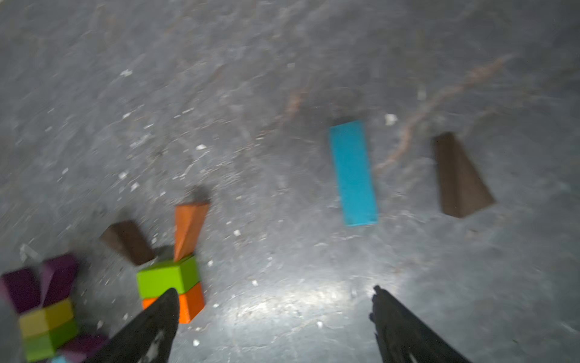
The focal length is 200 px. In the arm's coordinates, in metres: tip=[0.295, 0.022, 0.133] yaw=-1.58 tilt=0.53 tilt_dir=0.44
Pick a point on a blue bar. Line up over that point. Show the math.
Blue bar: at (347, 134)
Where the gripper would land: (309, 235)
Offset right in the image ≈ 0.037 m
Offset up in the image ≈ 0.095 m
Image right, in the arm's axes = (cos(yaw), sin(yaw)) = (cos(-1.58), sin(-1.58)) = (-0.009, -1.000)
Image up, in the arm's axes = (-sin(yaw), cos(yaw)) = (1.000, -0.009)
Move = offset right × image right + offset up × image up = 0.037 × (-0.009, -1.000) + 0.095 × (1.000, -0.009) = (0.095, -0.038) m
Goal = tip + move = (0.295, 0.022) + (0.095, -0.038) = (0.390, -0.016) m
Length of the move = √(0.095² + (-0.038)²) = 0.102 m
Lined up already (within 0.02 m)? 0.102 ≥ 0.02, so no
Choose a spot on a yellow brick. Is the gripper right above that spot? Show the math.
Yellow brick: at (41, 320)
Where the gripper would land: (309, 235)
Offset right in the image ≈ -0.360 m
Offset up in the image ≈ -0.128 m
Image right, in the arm's axes = (cos(yaw), sin(yaw)) = (cos(-1.58), sin(-1.58)) = (-0.009, -1.000)
Image up, in the arm's axes = (-sin(yaw), cos(yaw)) = (1.000, -0.009)
Move = offset right × image right + offset up × image up = -0.360 × (-0.009, -1.000) + (-0.128) × (1.000, -0.009) = (-0.125, 0.361) m
Goal = tip + move = (0.295, 0.022) + (-0.125, 0.361) = (0.170, 0.383) m
Length of the move = √((-0.125)² + 0.361²) = 0.382 m
Lined up (within 0.02 m)? 0.382 ≥ 0.02, so no
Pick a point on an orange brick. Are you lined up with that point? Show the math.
Orange brick: at (190, 213)
Where the gripper would land: (309, 235)
Offset right in the image ≈ -0.124 m
Offset up in the image ≈ 0.019 m
Image right, in the arm's axes = (cos(yaw), sin(yaw)) = (cos(-1.58), sin(-1.58)) = (-0.009, -1.000)
Image up, in the arm's axes = (-sin(yaw), cos(yaw)) = (1.000, -0.009)
Move = offset right × image right + offset up × image up = -0.124 × (-0.009, -1.000) + 0.019 × (1.000, -0.009) = (0.020, 0.124) m
Goal = tip + move = (0.295, 0.022) + (0.020, 0.124) = (0.315, 0.146) m
Length of the move = √(0.020² + 0.124²) = 0.126 m
Lined up (within 0.02 m)? 0.126 ≥ 0.02, so no
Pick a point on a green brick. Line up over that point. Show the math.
Green brick: at (166, 275)
Where the gripper would land: (309, 235)
Offset right in the image ≈ -0.154 m
Offset up in the image ≈ -0.046 m
Image right, in the arm's axes = (cos(yaw), sin(yaw)) = (cos(-1.58), sin(-1.58)) = (-0.009, -1.000)
Image up, in the arm's axes = (-sin(yaw), cos(yaw)) = (1.000, -0.009)
Move = offset right × image right + offset up × image up = -0.154 × (-0.009, -1.000) + (-0.046) × (1.000, -0.009) = (-0.045, 0.154) m
Goal = tip + move = (0.295, 0.022) + (-0.045, 0.154) = (0.250, 0.176) m
Length of the move = √((-0.045)² + 0.154²) = 0.160 m
Lined up already (within 0.02 m)? 0.160 ≥ 0.02, so no
